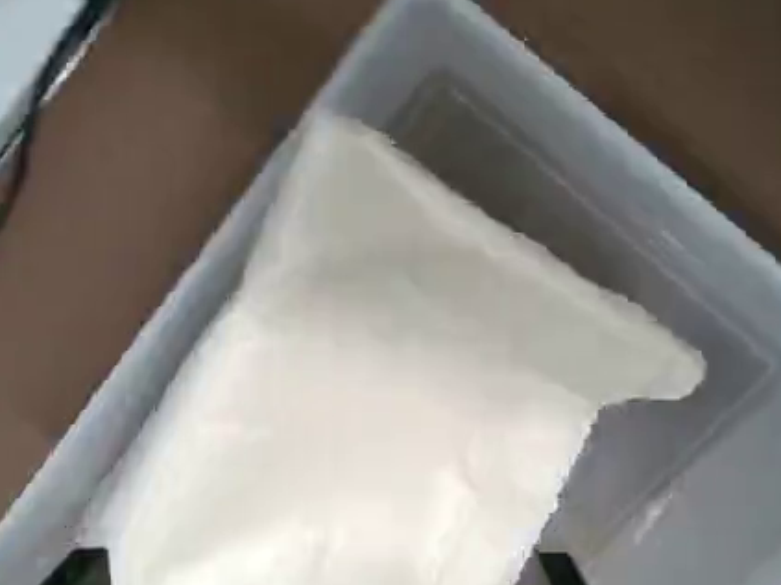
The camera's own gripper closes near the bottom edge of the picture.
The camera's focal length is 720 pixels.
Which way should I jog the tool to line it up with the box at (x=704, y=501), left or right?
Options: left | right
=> right
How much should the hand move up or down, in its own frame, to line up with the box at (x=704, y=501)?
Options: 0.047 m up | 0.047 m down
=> 0.047 m down
